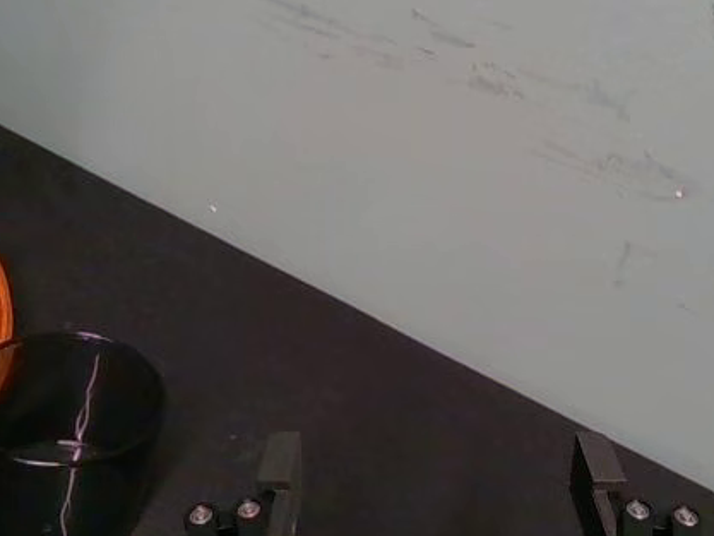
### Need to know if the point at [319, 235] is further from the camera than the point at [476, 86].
Yes

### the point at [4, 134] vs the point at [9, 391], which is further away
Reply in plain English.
The point at [4, 134] is further.

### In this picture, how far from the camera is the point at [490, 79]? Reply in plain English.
I'd estimate 37.3 cm.

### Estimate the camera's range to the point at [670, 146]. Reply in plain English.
Maybe 35.0 cm.

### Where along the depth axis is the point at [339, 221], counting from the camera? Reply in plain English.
44.1 cm.

